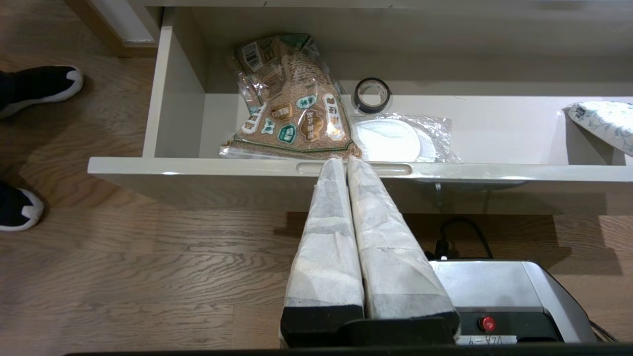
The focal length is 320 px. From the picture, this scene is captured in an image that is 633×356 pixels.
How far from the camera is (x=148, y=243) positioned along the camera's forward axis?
91.1 cm

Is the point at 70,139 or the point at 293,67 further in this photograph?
the point at 70,139

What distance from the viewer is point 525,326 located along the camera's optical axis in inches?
25.28

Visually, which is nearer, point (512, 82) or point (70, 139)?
point (512, 82)

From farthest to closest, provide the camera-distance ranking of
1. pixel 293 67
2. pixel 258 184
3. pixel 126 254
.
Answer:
pixel 126 254 > pixel 293 67 > pixel 258 184

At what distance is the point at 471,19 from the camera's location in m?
0.51

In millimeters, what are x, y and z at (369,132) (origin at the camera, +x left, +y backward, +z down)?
(-88, -542, -85)

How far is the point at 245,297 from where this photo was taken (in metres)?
0.88

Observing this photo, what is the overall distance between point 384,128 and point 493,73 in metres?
0.27

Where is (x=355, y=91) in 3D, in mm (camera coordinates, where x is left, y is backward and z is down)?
(-71, -590, -169)

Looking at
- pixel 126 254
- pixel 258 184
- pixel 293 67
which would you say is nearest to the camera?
pixel 258 184

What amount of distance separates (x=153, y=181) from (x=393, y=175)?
27.4 cm

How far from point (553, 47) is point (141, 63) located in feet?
3.74

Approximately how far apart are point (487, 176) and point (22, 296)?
1165mm

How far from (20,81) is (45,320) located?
0.70 m

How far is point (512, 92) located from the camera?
1.991 ft

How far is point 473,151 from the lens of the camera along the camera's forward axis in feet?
1.89

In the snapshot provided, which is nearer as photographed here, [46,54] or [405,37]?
[405,37]

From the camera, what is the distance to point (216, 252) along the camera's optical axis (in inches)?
35.75

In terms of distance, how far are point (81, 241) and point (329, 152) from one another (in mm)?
836

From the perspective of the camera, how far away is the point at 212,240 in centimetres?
91.8

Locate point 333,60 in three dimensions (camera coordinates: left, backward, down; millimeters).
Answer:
(-31, -615, -236)

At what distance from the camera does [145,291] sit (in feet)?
2.88
